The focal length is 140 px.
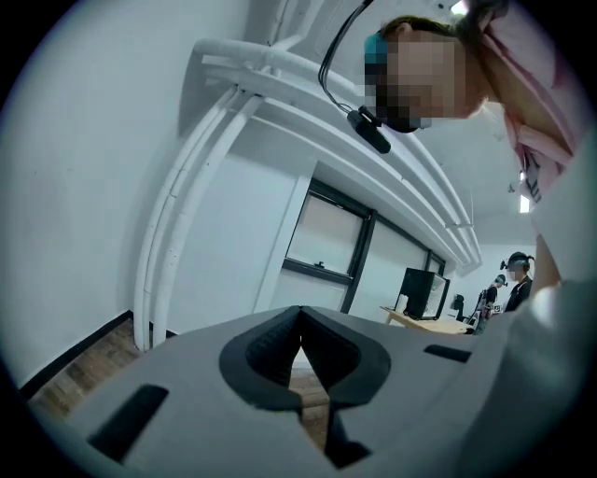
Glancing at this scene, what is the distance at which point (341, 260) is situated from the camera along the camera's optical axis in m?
1.531

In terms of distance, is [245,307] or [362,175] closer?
[245,307]

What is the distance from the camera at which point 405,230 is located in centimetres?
175.1

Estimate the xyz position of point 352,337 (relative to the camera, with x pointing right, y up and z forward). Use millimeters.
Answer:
(28, -52, 62)

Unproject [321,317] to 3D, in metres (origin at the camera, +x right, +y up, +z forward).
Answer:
(0.016, -0.055, 0.088)

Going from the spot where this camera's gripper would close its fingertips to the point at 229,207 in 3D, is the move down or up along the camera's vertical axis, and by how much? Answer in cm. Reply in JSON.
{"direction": "up", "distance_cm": 26.0}

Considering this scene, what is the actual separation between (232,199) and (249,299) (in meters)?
0.716

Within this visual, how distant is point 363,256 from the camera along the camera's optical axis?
4.978ft

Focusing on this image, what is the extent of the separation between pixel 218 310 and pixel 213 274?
0.880 ft

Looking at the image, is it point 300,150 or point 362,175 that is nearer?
point 300,150

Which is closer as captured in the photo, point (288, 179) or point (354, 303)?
point (288, 179)

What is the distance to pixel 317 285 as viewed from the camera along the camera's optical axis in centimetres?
142.0

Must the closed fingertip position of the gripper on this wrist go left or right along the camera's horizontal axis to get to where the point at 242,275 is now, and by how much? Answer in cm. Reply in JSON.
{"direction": "left", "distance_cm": 39.9}

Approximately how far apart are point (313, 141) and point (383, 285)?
1904mm

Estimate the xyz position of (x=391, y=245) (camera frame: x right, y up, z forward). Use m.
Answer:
(1.273, -0.098, 1.730)

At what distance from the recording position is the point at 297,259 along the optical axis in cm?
138.0

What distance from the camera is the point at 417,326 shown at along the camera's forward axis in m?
0.862

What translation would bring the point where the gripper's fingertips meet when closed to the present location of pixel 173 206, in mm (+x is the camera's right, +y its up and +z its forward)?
(-693, 225, 508)

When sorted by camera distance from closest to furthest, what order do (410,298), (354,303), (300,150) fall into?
(300,150) < (410,298) < (354,303)

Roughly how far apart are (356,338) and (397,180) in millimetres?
1682

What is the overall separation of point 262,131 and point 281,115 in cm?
22.2

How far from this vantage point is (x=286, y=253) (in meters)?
1.349

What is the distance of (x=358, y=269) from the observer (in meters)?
1.499

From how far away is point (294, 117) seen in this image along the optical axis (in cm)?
95.4

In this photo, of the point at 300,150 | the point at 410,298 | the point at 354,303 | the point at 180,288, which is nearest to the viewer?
the point at 180,288

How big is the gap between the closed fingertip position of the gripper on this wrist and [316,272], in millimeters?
1323

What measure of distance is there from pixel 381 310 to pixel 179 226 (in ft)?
7.722
